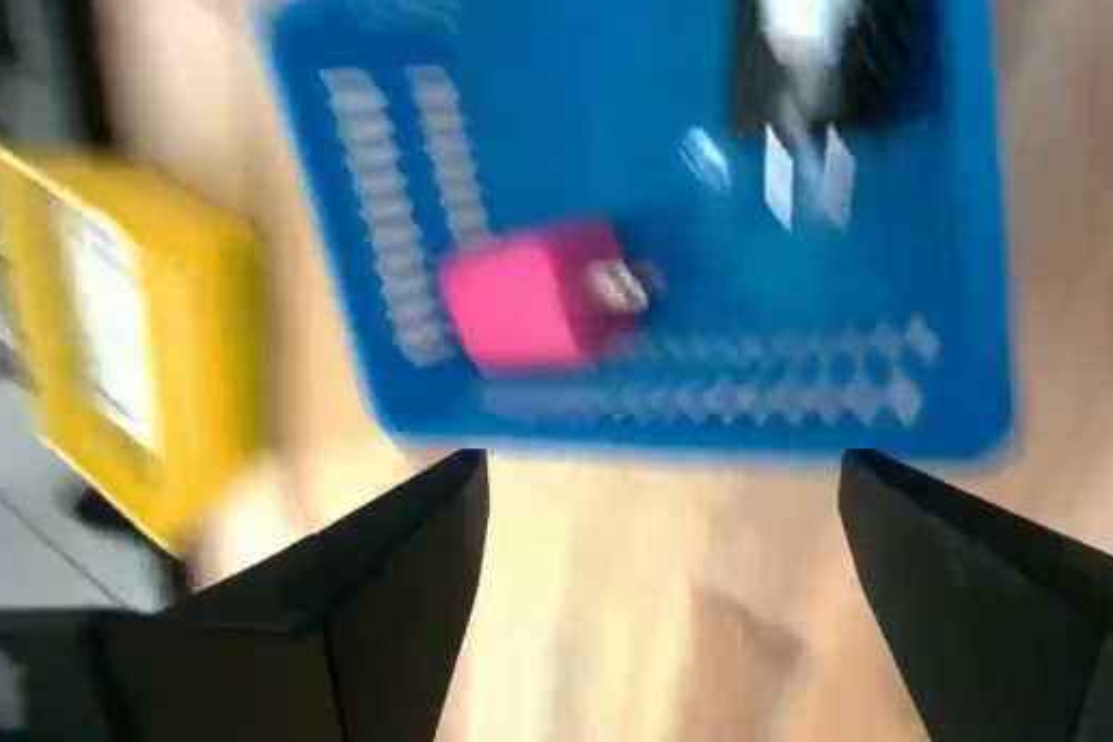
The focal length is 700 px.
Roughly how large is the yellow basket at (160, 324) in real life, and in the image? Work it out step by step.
Real size ≈ 17.1 cm
Edge pixels: (111, 160), (179, 549)
Size in pixels = sqrt((179 - 111)^2 + (549 - 160)^2) = 395 px
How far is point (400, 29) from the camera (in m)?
0.181
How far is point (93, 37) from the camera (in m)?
0.306
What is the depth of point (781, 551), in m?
0.204
